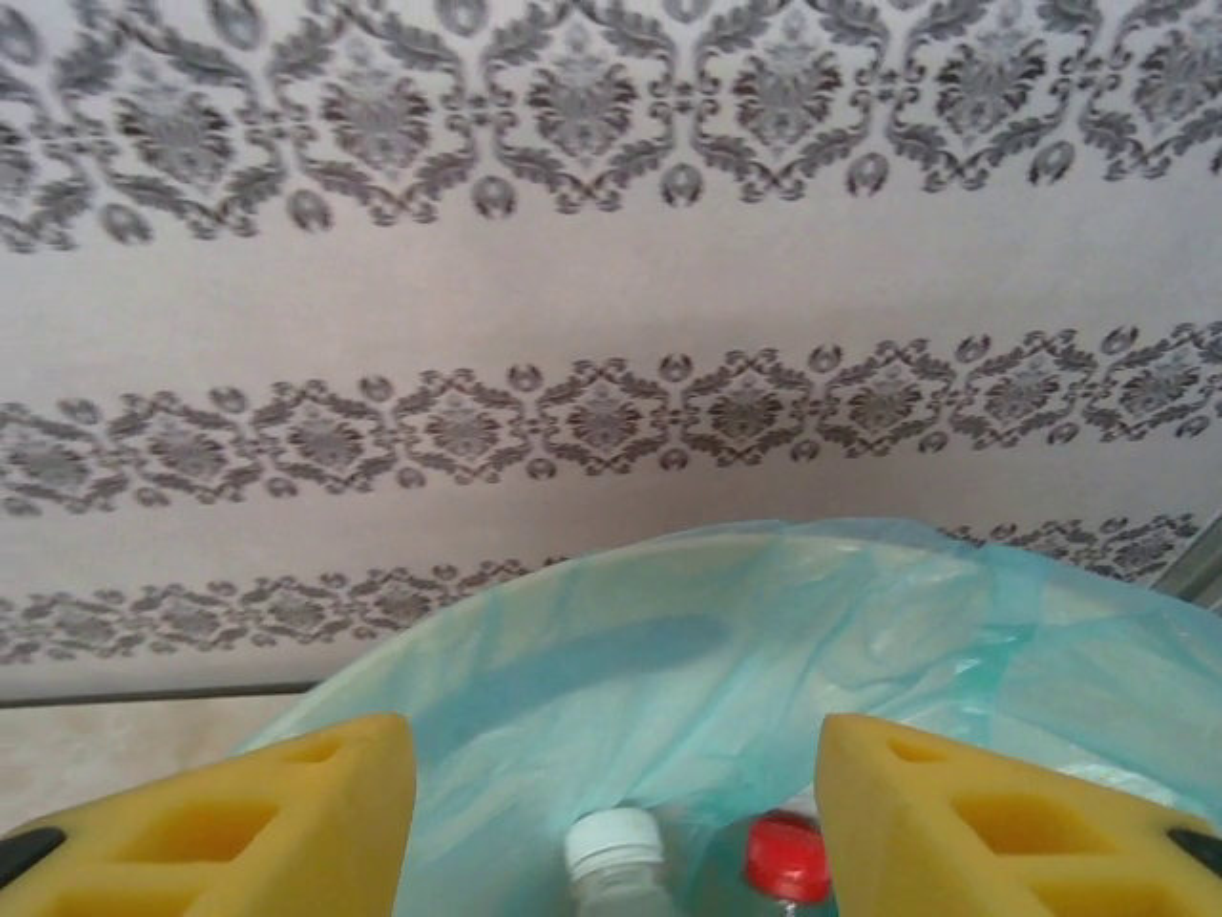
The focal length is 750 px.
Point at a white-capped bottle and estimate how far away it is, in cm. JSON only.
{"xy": [613, 849], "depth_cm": 24.6}
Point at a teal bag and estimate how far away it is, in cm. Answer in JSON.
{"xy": [663, 677], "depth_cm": 19.8}
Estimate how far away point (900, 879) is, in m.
0.069
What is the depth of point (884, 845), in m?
0.072
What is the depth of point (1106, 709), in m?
0.154
